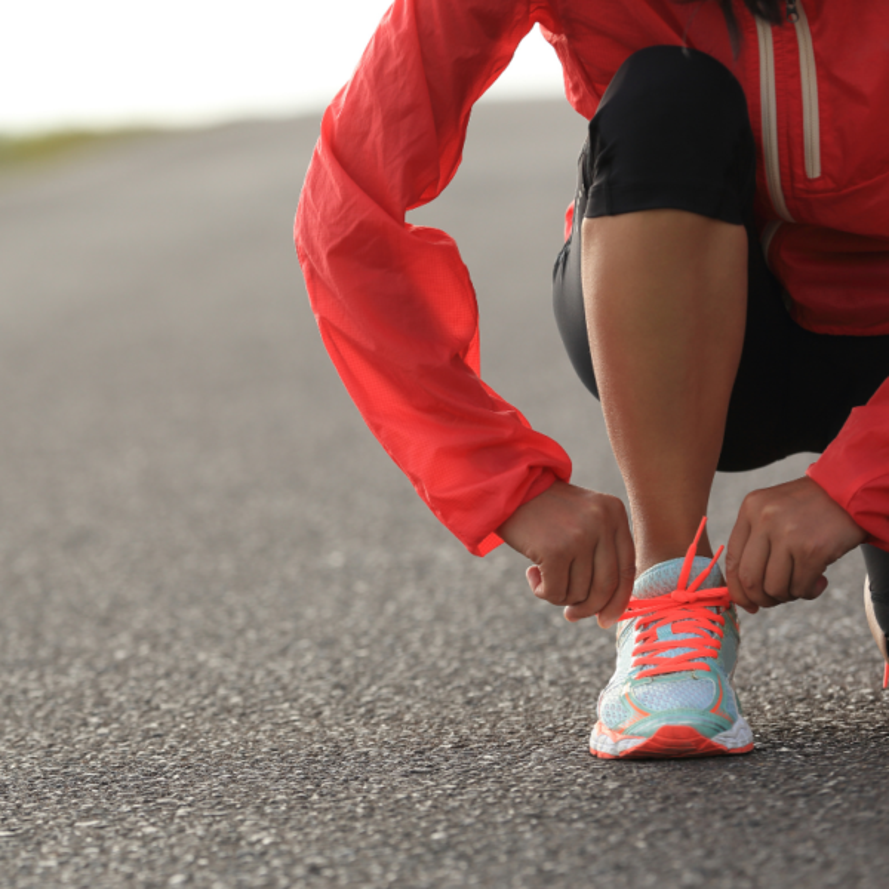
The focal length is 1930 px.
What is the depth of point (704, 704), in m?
1.186
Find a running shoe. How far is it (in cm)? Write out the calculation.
Location: (673, 667)
Endpoints: (658, 756), (706, 519)
Size in the image = sqrt((706 - 658)^2 + (756 - 519)^2) = 242 px
True size ≈ 15.2 cm
Depth = focal length * true size / size in the image = 1930 * 15.2 / 242 = 121.2 cm
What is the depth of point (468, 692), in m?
1.419
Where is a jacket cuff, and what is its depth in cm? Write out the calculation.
Location: (528, 497)
Endpoints: (476, 554), (553, 471)
Size in the image = sqrt((553 - 476)^2 + (554 - 471)^2) = 113 px
True size ≈ 7.1 cm
Depth = focal length * true size / size in the image = 1930 * 7.1 / 113 = 121.3 cm
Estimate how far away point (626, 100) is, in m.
1.194
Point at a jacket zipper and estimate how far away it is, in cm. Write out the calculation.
Location: (771, 117)
Endpoints: (762, 20), (778, 215)
Size in the image = sqrt((778 - 762)^2 + (215 - 20)^2) = 196 px
True size ≈ 12.2 cm
Depth = focal length * true size / size in the image = 1930 * 12.2 / 196 = 120.1 cm
